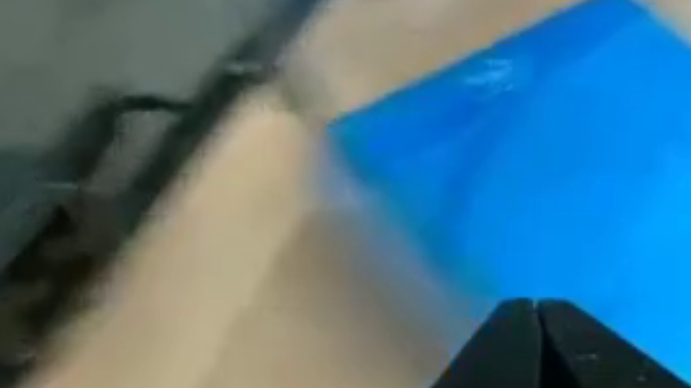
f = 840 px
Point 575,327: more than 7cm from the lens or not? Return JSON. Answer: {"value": true}
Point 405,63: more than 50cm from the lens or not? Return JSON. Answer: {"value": false}
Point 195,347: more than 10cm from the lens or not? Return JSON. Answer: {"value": true}
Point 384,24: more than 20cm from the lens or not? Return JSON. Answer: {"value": true}
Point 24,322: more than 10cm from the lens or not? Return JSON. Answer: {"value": true}
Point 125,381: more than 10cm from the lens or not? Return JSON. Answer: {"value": true}
